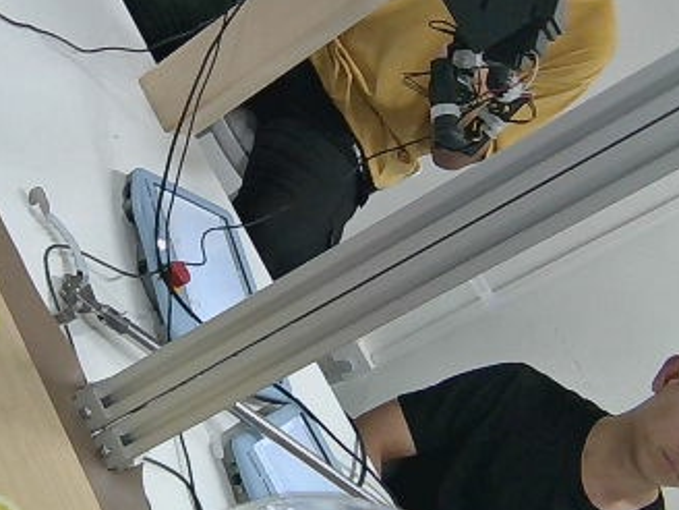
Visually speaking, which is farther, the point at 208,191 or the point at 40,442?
the point at 208,191

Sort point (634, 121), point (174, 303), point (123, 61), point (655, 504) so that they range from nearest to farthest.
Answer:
point (634, 121) → point (174, 303) → point (123, 61) → point (655, 504)

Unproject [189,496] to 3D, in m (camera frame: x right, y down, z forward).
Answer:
(-0.155, 0.249, 0.980)

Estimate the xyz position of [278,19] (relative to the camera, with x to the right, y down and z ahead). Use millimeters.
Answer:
(-84, -324, 1314)

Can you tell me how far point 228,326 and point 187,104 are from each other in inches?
29.43

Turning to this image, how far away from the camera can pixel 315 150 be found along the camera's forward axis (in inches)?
65.78

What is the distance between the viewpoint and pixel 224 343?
67.2cm

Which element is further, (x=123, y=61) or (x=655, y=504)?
(x=655, y=504)

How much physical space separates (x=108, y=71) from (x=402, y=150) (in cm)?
66.0

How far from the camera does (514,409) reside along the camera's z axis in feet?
5.075

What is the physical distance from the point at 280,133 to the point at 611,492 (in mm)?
791

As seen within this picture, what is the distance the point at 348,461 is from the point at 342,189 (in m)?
0.520

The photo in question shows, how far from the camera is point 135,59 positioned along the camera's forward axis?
4.619ft

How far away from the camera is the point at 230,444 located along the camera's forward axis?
106.4cm

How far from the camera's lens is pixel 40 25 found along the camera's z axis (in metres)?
1.202

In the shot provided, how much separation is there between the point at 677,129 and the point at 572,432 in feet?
3.421

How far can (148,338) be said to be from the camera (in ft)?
3.287

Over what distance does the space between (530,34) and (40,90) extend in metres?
0.612

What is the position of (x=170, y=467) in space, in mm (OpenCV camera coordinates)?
(-174, 219, 979)

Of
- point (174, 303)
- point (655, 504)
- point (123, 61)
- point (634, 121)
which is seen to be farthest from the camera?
point (655, 504)

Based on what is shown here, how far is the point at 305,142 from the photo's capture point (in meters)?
1.675

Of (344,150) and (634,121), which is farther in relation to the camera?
(344,150)

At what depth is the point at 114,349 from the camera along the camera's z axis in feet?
3.263
